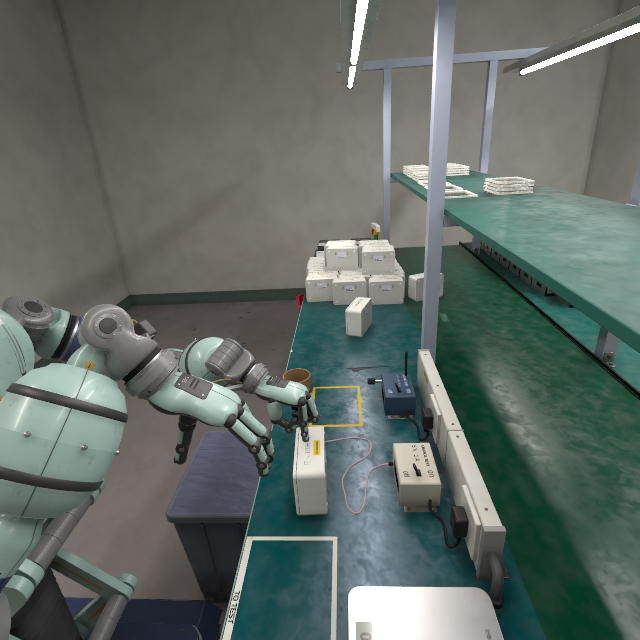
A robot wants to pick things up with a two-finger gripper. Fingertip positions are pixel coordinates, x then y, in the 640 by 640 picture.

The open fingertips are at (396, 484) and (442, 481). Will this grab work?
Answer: Yes

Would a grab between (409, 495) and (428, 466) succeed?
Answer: No

